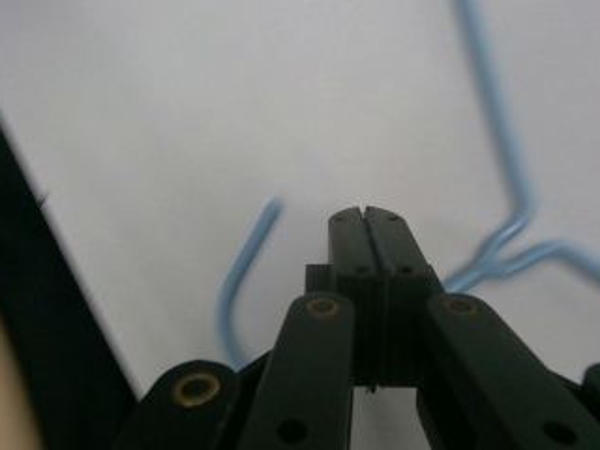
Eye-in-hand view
### So how far away from us is the spot at pixel (0, 72) in this picture?
0.188 metres.

### Who is nearer to the camera, the spot at pixel (289, 280) or the spot at pixel (542, 289)?
That would be the spot at pixel (542, 289).

### Tell me the distance between the camera and the spot at pixel (524, 154).
0.117 metres.

### What's the distance to the spot at pixel (411, 420) from the camera position?
Roughly 0.114 metres from the viewpoint.

### Check which of the spot at pixel (460, 329) and the spot at pixel (460, 188) is farther from the camera.
It would be the spot at pixel (460, 188).

### What's the distance between the spot at pixel (0, 72) and the spot at pixel (289, 280)?
Approximately 0.164 metres.

